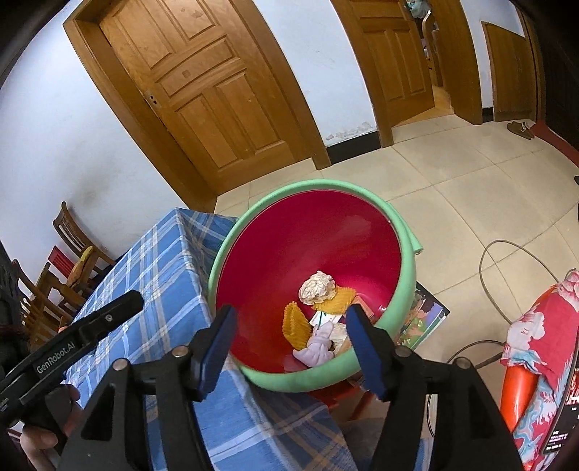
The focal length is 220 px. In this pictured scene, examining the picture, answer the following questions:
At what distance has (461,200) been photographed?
2.458ft

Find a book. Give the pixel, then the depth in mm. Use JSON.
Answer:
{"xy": [422, 321], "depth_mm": 350}

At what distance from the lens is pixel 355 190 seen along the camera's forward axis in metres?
0.24

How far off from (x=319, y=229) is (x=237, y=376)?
237 mm

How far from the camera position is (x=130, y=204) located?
128.7 cm

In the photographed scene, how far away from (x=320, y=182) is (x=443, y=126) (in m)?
1.59

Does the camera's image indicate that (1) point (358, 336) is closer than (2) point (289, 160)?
Yes

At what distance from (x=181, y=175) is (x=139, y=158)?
32.1cm

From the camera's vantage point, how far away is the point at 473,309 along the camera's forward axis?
0.51m

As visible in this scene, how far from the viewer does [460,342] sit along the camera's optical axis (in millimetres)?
473

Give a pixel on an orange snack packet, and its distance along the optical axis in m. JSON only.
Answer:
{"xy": [295, 324], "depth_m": 0.358}

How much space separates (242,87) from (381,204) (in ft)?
4.33

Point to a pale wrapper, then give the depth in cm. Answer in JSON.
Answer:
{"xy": [317, 350], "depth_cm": 33.7}

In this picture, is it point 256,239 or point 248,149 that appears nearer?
point 256,239

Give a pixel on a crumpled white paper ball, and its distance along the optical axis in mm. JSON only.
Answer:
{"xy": [317, 288], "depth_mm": 390}

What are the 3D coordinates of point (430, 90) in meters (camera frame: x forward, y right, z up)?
(1.216, 1.193, 1.372)

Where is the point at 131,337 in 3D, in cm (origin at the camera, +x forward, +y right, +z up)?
(22.8, -21.4, -11.6)

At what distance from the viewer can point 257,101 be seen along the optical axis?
3.716ft

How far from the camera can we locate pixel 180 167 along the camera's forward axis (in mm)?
1270

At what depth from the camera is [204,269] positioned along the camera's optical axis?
0.33 m

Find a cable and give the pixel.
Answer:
(481, 270)

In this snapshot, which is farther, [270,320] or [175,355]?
[270,320]
